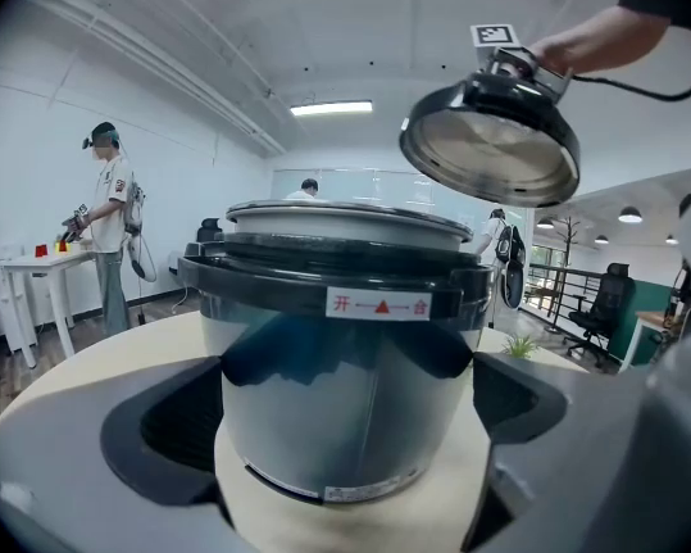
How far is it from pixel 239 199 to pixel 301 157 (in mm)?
1588

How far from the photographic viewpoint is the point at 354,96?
2.687 m

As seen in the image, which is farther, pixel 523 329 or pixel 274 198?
pixel 274 198

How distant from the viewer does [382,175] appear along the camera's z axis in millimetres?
3447

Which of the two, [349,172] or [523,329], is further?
[349,172]

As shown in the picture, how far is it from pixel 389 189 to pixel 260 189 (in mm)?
2748

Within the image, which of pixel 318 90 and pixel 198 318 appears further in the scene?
pixel 318 90

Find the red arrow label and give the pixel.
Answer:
[381, 307]

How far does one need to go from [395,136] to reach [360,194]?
4.604ft

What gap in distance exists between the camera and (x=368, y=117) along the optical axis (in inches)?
128.01

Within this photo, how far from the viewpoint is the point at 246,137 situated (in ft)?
10.267

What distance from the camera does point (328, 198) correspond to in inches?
146.36

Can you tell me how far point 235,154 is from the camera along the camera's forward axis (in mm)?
2974

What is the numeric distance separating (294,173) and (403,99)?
8.555ft

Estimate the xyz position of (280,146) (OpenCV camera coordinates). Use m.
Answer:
(-1.370, -2.627, 3.397)

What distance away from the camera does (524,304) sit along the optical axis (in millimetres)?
3115

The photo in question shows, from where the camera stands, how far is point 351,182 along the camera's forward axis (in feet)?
11.773

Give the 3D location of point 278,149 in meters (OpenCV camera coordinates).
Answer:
(-1.414, -2.611, 3.460)
